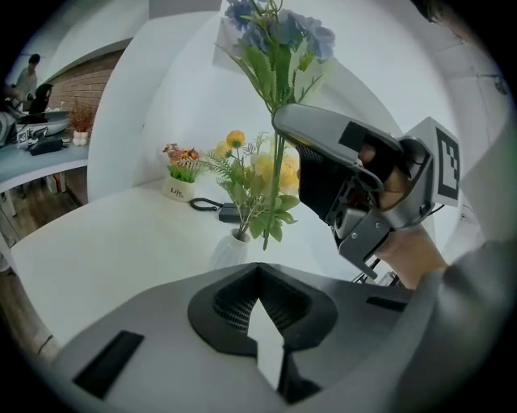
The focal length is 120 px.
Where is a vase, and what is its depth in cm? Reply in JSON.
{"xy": [230, 252], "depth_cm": 18.8}
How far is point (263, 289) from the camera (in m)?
0.07
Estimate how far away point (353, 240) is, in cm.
10.0
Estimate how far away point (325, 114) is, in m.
0.08
